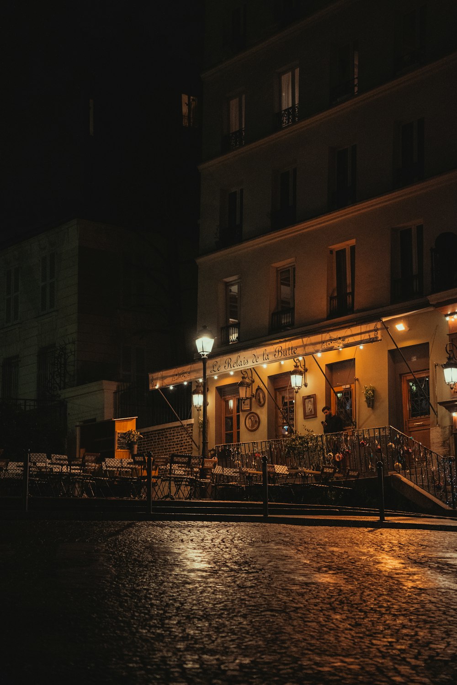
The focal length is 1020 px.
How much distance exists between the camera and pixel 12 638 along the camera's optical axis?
741 centimetres

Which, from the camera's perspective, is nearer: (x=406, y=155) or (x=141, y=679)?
(x=141, y=679)

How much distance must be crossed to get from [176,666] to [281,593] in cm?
258

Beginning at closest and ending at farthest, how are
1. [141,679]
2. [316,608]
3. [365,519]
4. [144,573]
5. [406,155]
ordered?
[141,679], [316,608], [144,573], [365,519], [406,155]

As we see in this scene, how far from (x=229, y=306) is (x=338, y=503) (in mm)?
10245

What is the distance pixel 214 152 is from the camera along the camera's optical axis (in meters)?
31.8

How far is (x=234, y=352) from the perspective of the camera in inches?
1073

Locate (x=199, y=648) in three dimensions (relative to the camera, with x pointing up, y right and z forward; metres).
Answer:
(-2.18, -0.21, 7.23)

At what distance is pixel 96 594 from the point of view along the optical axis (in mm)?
9086

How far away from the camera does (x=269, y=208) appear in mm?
29406

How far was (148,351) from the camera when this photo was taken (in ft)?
115

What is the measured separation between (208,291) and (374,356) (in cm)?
732

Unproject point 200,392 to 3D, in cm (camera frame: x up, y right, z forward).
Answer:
(-146, -81, 2936)

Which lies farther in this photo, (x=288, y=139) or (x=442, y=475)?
(x=288, y=139)

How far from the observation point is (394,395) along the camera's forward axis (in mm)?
24781

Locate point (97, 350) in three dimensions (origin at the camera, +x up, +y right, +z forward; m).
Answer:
(-0.27, -4.38, 33.84)

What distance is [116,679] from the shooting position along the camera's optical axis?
6.48 meters

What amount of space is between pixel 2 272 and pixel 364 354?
685 inches

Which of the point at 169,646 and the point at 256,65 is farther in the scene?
the point at 256,65

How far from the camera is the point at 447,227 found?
2439cm

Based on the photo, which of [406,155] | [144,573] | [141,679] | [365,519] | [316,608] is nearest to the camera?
[141,679]

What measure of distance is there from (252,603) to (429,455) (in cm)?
1374

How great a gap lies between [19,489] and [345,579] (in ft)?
51.9
